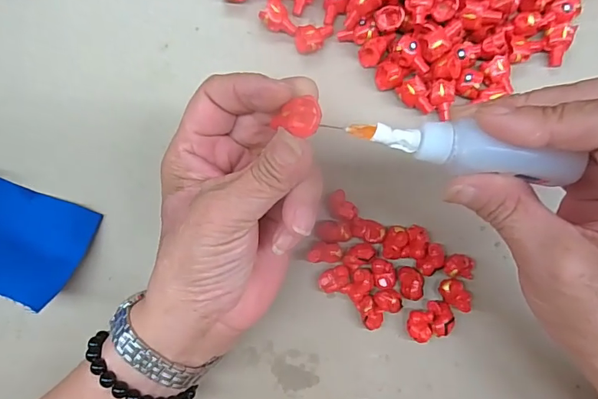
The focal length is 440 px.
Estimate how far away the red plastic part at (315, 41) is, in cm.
28.8
